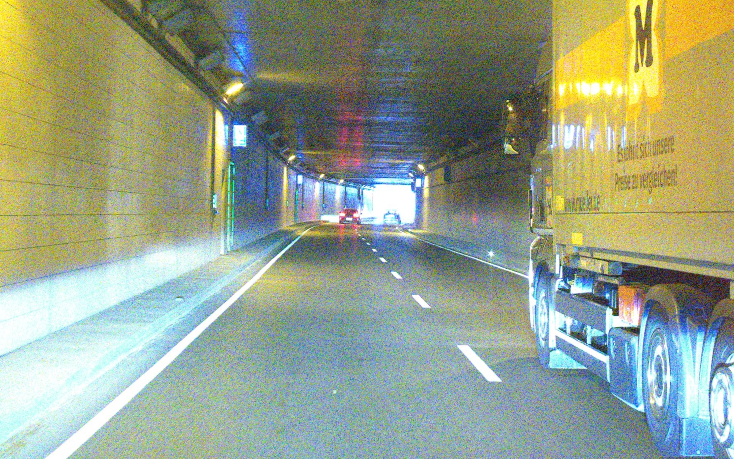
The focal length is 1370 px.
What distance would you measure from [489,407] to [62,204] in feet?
16.9

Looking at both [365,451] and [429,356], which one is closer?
[365,451]

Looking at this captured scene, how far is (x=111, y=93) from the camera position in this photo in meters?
16.3

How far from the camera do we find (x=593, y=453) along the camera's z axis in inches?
344

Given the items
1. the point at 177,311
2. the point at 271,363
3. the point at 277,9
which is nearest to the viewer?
the point at 271,363

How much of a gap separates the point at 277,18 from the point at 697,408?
15.9 metres

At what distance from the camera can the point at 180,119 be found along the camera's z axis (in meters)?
23.1

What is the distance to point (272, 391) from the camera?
11647 millimetres

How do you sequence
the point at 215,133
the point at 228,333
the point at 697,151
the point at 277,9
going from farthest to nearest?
the point at 215,133, the point at 277,9, the point at 228,333, the point at 697,151

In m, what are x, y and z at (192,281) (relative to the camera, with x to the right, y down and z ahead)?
(-3.00, 0.89, 23.52)

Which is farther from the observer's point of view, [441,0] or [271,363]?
[441,0]

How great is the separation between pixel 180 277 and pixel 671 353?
612 inches

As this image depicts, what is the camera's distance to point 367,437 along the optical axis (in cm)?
938

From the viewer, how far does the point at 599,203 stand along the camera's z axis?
425 inches

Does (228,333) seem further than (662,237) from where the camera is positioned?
Yes

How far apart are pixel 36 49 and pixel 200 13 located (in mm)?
8600

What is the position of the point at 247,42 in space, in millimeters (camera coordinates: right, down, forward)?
(-2262, -3516, 25932)

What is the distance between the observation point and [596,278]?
11.6 m

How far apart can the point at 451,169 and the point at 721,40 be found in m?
72.3

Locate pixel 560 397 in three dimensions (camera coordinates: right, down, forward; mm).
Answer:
(1599, 1385, 11362)

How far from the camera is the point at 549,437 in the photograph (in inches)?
371

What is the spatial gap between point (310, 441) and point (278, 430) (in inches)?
18.9

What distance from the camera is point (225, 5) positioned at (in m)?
21.3
